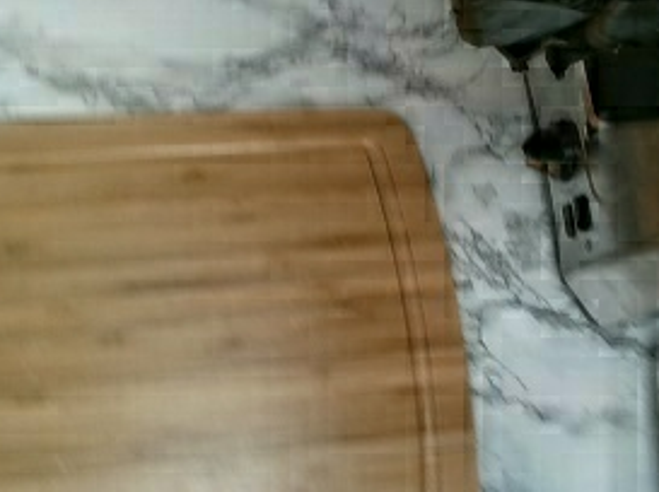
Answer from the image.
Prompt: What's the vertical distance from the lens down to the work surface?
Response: The camera is at 365 mm.

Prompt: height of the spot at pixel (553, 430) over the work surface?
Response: It's 0 mm up.

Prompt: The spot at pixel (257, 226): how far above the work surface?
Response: It's 19 mm up.

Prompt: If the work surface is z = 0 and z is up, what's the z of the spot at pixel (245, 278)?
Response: Its height is 19 mm.

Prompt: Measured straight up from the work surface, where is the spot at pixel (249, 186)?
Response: It's 19 mm up.

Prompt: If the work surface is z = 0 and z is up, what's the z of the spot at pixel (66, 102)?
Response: It's 0 mm up.

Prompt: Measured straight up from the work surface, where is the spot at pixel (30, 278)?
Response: It's 19 mm up.

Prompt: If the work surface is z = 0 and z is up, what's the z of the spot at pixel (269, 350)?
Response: It's 19 mm up.

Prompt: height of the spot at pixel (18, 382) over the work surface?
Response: Its height is 19 mm.

